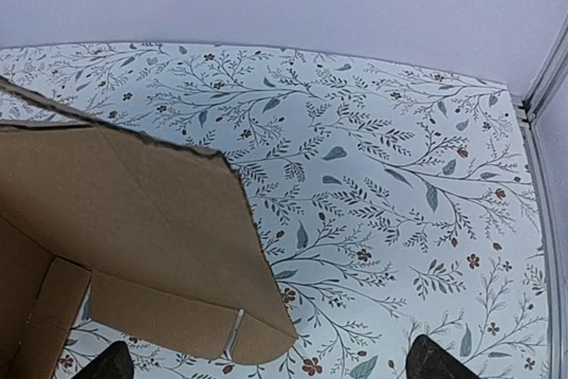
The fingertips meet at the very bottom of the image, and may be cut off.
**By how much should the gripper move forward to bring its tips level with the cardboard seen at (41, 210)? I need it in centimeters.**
Approx. 13.2 centimetres.

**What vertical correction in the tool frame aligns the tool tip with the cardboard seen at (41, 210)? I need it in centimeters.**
Down 2.9 centimetres.

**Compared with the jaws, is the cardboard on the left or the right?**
Left.

